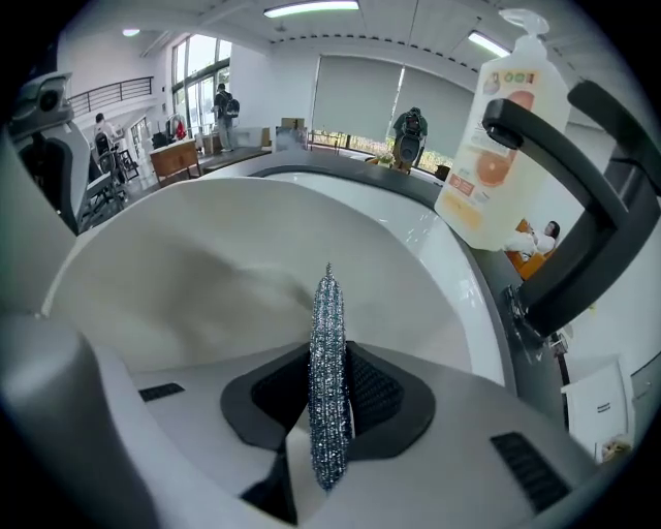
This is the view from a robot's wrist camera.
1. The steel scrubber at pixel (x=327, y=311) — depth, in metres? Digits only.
0.100
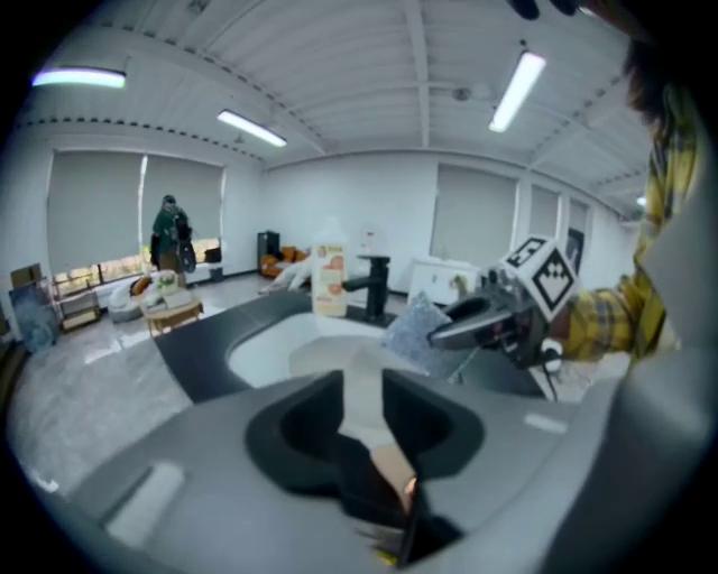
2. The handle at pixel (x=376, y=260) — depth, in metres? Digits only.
0.434
